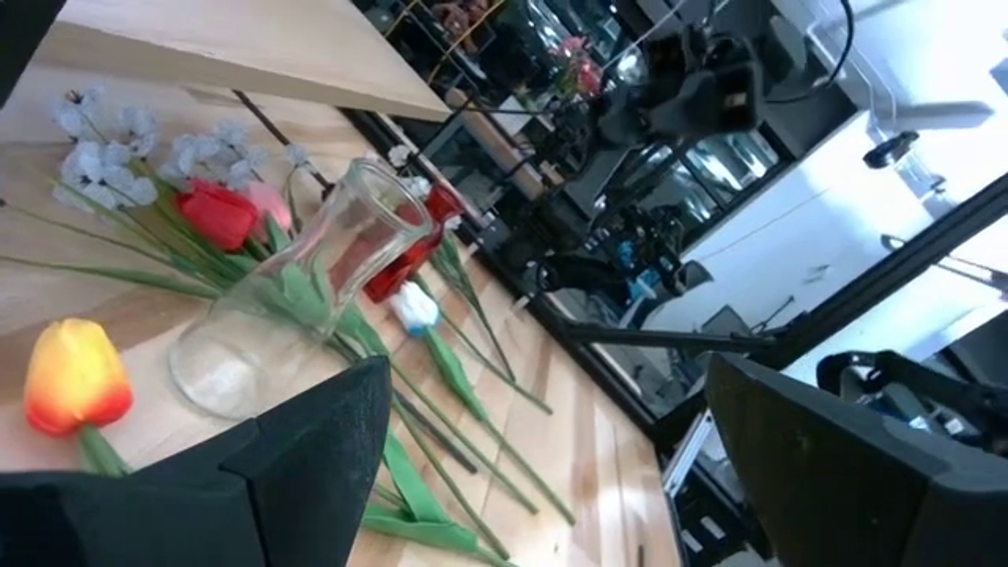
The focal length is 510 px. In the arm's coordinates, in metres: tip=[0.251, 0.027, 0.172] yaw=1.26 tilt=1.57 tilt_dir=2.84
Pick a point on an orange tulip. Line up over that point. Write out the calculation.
Orange tulip: pixel (79, 394)
Going straight down, the gripper lands: below the image
Gap right in the image ~ -0.082 m
Gap up in the image ~ 0.067 m
Image right, in the arm's axes = (cos(yaw), sin(yaw)) = (cos(1.26), sin(1.26)) = (0.306, 0.952)
Image up, in the arm's axes = (-sin(yaw), cos(yaw)) = (-0.952, 0.306)
Move = gap right * image right + gap up * image up = -0.082 * (0.306, 0.952) + 0.067 * (-0.952, 0.306) = (-0.089, -0.058) m
Goal = tip + move = (0.251, 0.027) + (-0.089, -0.058) = (0.162, -0.031) m
Length of the move = sqrt((-0.089)**2 + (-0.058)**2) = 0.106 m
Lined up before the move (within 0.02 m)? 0.106 >= 0.02, so no
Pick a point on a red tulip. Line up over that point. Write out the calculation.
Red tulip: pixel (218, 211)
Going straight down, the gripper lands: below the image
Gap right in the image ~ -0.125 m
Gap up in the image ~ 0.211 m
Image right, in the arm's axes = (cos(yaw), sin(yaw)) = (cos(1.26), sin(1.26)) = (0.306, 0.952)
Image up, in the arm's axes = (-sin(yaw), cos(yaw)) = (-0.952, 0.306)
Move = gap right * image right + gap up * image up = -0.125 * (0.306, 0.952) + 0.211 * (-0.952, 0.306) = (-0.239, -0.054) m
Goal = tip + move = (0.251, 0.027) + (-0.239, -0.054) = (0.012, -0.027) m
Length of the move = sqrt((-0.239)**2 + (-0.054)**2) = 0.245 m
Lined up before the move (within 0.02 m)? 0.245 >= 0.02, so no
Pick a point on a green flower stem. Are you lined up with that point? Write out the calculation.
Green flower stem: pixel (403, 416)
Going straight down, the gripper lands: below the image
Gap right in the image ~ 0.050 m
Gap up in the image ~ 0.200 m
Image right, in the arm's axes = (cos(yaw), sin(yaw)) = (cos(1.26), sin(1.26)) = (0.306, 0.952)
Image up, in the arm's axes = (-sin(yaw), cos(yaw)) = (-0.952, 0.306)
Move = gap right * image right + gap up * image up = 0.050 * (0.306, 0.952) + 0.200 * (-0.952, 0.306) = (-0.175, 0.109) m
Goal = tip + move = (0.251, 0.027) + (-0.175, 0.109) = (0.076, 0.136) m
Length of the move = sqrt((-0.175)**2 + 0.109**2) = 0.206 m
Lined up (within 0.02 m)? 0.206 >= 0.02, so no
